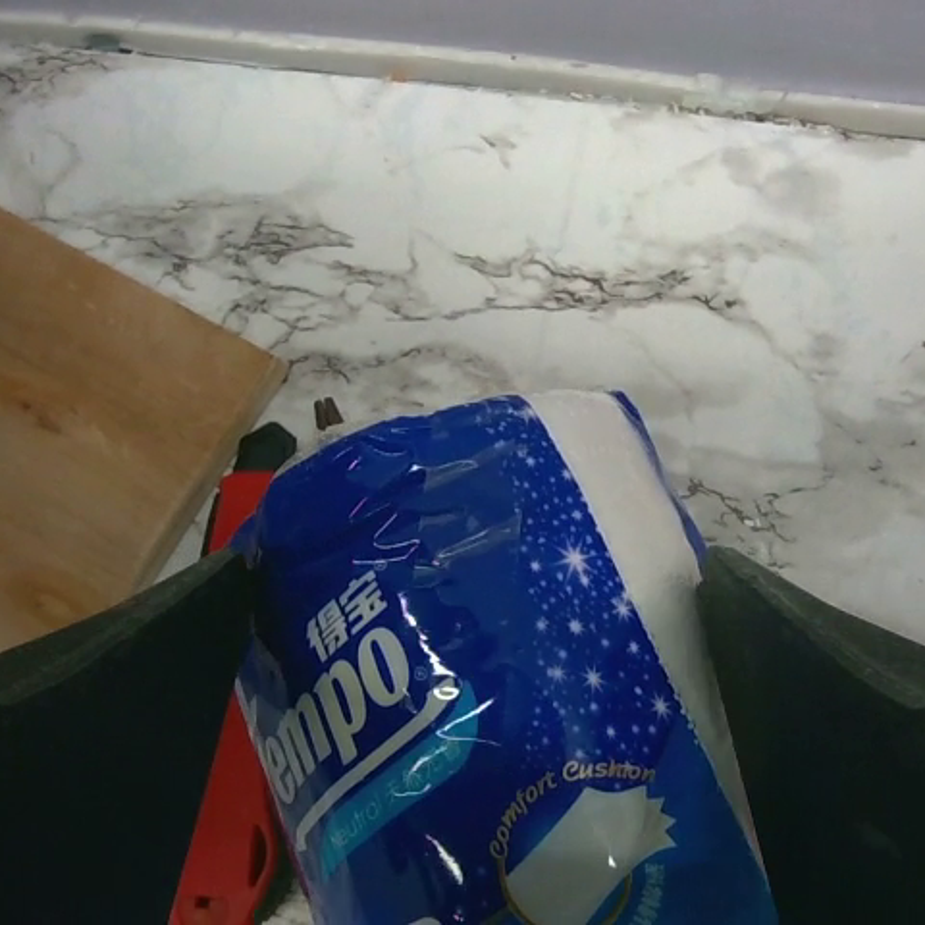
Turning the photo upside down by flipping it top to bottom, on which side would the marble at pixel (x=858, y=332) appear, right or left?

right

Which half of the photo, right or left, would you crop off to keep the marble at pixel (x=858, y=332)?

left

